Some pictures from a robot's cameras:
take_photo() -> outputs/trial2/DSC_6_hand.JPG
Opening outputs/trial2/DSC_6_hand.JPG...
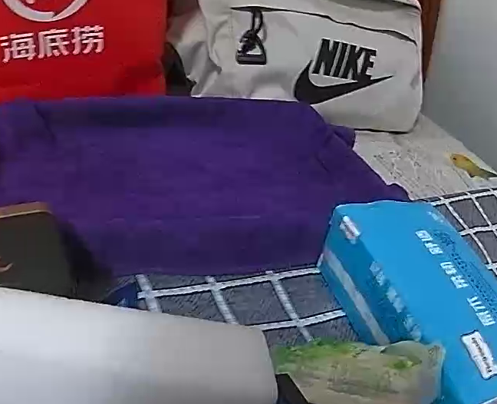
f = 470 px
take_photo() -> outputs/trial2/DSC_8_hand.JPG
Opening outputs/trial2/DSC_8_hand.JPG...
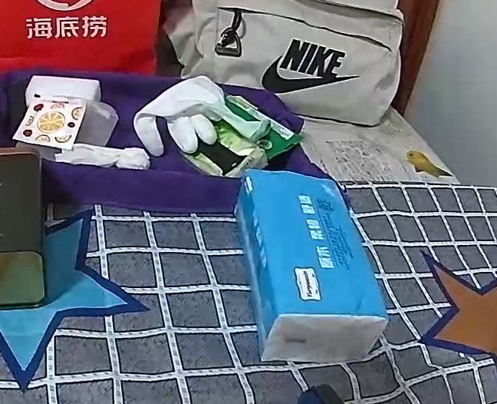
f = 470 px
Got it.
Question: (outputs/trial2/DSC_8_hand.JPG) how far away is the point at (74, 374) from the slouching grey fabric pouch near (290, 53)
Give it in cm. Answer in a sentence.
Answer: A string stretched from the slouching grey fabric pouch near (290, 53) to the point at (74, 374) would measure 46.8 centimeters.

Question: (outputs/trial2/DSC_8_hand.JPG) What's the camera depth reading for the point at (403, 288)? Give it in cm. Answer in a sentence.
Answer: From where the picture was taken, the point at (403, 288) is about 42.5 centimeters away.

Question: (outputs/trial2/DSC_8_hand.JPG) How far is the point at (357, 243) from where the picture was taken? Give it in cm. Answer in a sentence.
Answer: The distance from the camera to the point at (357, 243) is 36.2 centimeters.

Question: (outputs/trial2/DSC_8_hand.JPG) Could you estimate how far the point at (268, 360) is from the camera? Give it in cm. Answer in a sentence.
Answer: The distance from the camera to the point at (268, 360) is 32.7 centimeters.

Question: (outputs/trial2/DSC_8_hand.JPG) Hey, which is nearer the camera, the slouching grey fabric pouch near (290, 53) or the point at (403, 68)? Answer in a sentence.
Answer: Of the slouching grey fabric pouch near (290, 53) and the point at (403, 68), nearest the camera position is the slouching grey fabric pouch near (290, 53).

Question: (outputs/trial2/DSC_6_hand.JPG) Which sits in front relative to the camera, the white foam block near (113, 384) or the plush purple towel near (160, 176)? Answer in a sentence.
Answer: Of the white foam block near (113, 384) and the plush purple towel near (160, 176), nearest the camera position is the white foam block.

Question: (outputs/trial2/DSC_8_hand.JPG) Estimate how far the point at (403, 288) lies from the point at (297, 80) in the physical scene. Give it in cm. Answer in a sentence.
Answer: The real-world distance between the point at (297, 80) and the point at (403, 288) is approximately 30.3 centimeters.

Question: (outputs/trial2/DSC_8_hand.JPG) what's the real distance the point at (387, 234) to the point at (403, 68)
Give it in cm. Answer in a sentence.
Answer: The direct distance between the point at (387, 234) and the point at (403, 68) works out to 50.7 centimeters.

